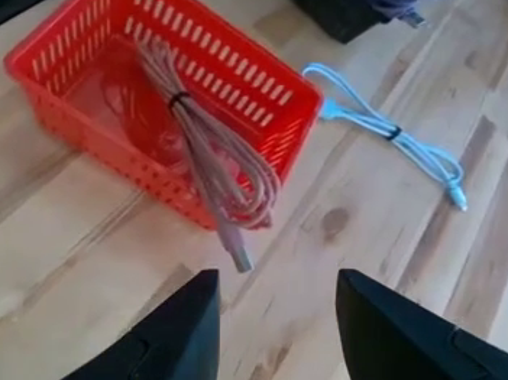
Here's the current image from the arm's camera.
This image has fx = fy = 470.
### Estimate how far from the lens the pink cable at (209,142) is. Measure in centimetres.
24.4 centimetres

